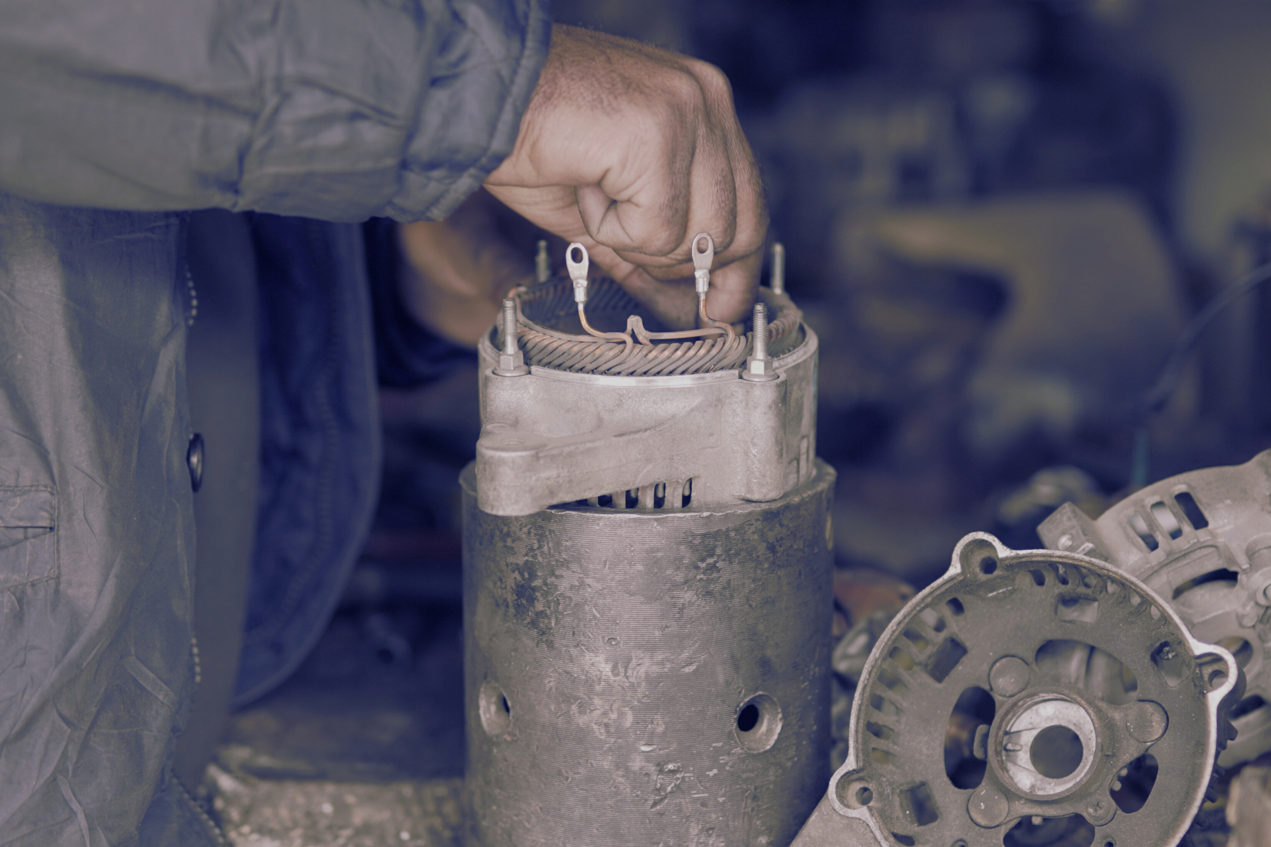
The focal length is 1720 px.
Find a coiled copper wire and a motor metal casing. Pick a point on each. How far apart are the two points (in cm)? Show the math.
Coiled copper wire: at (629, 352), depth ≈ 71.5 cm
Motor metal casing: at (645, 432), depth ≈ 70.0 cm
Gap across the image ≈ 3.4 cm
Depth gap = 71.5 − 70.0 = 1.5 cm
Straight-line distance = √(gap across the image² + depth gap²) = √(3.4² + 1.5²) = 3.7 cm
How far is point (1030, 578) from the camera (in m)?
0.713
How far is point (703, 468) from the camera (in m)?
0.719
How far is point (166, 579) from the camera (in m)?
0.781
